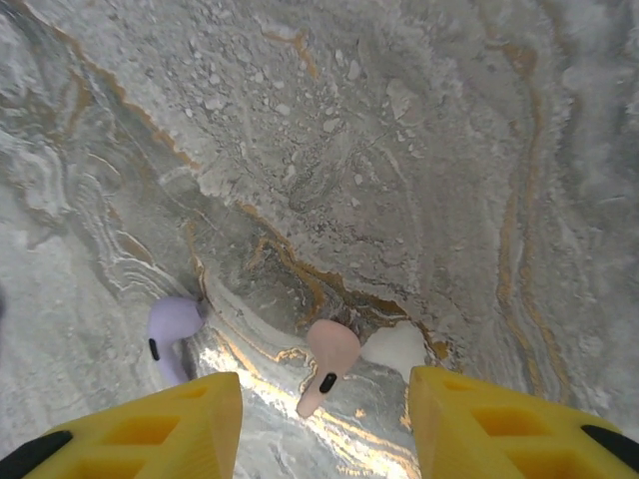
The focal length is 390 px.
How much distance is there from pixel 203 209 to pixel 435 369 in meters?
0.09

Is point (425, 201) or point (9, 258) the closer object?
point (425, 201)

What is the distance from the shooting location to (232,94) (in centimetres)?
12.2

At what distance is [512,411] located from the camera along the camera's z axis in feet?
0.23

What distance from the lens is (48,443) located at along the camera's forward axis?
61 mm

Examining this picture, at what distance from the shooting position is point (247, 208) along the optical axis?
124 mm

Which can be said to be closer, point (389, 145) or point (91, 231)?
point (389, 145)

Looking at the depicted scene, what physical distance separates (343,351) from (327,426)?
31 millimetres

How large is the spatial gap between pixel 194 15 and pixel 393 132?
0.241 feet

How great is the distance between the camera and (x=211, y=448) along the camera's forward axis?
0.234ft

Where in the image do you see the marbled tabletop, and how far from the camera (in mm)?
(400, 150), 114 mm

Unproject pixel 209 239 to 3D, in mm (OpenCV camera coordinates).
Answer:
(-36, 0, 127)

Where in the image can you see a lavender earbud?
(172, 329)

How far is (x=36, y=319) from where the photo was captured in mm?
142

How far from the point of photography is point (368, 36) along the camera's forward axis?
0.372ft

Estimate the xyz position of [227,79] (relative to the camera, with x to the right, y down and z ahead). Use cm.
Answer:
(-2.9, -5.1, 12.2)

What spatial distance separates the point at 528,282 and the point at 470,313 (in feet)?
0.06

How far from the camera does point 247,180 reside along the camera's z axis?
12.4 cm
